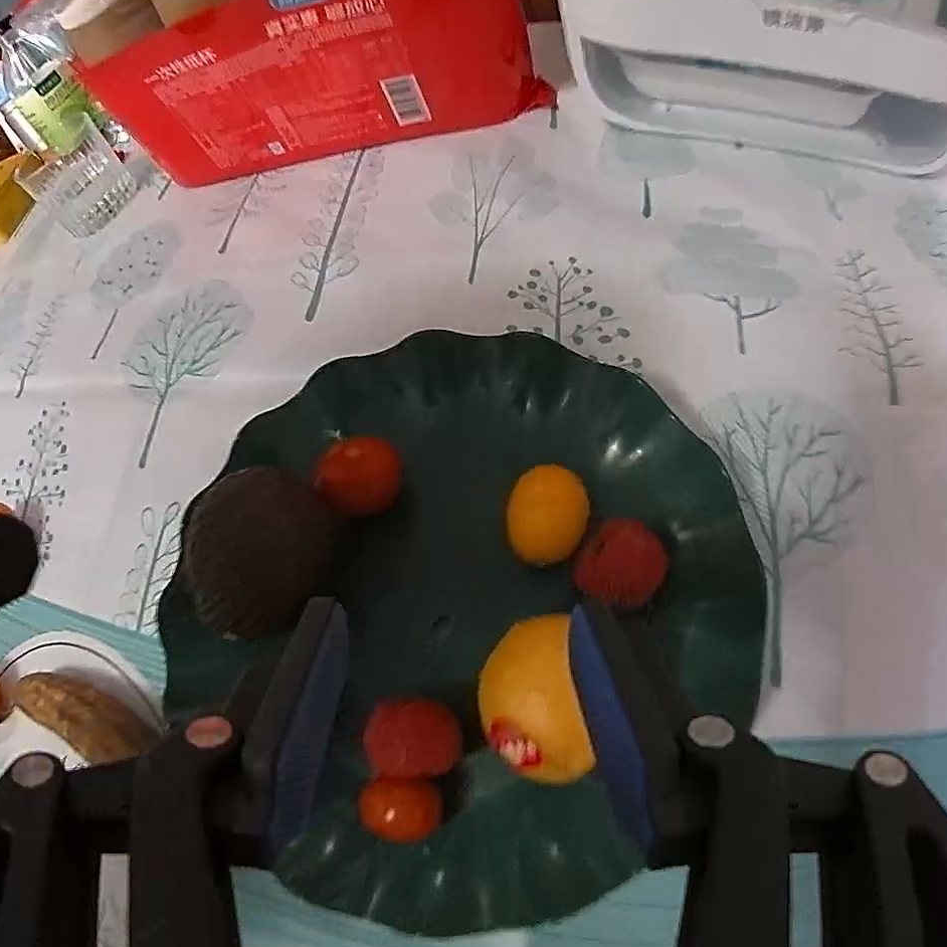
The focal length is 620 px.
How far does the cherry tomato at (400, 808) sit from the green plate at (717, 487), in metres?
0.161 m

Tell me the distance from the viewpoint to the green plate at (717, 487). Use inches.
8.3 in

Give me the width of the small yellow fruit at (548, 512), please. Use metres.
0.031 m

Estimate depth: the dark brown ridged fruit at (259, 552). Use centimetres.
21.1 cm

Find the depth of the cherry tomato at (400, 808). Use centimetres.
18.6 cm

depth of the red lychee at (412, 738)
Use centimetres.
19.1 cm

